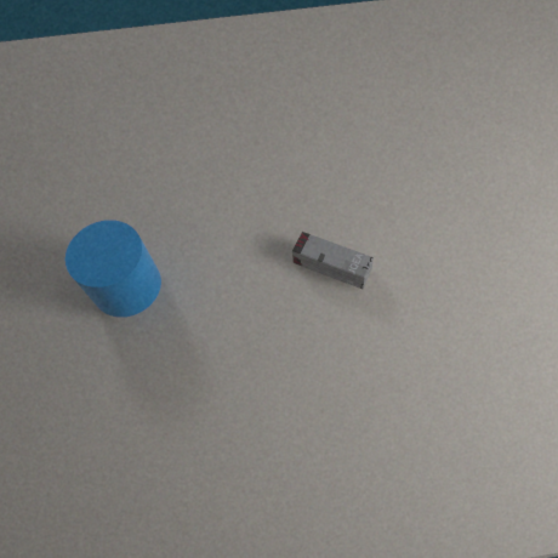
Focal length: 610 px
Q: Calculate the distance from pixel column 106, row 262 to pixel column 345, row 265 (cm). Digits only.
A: 19
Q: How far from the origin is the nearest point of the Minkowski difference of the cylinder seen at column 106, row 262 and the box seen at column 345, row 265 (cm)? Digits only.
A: 11
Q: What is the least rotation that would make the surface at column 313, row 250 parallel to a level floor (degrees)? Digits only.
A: 1
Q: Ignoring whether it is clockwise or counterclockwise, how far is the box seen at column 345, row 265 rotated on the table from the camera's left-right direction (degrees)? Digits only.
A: 25
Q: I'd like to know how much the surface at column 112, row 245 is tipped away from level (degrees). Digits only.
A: 0
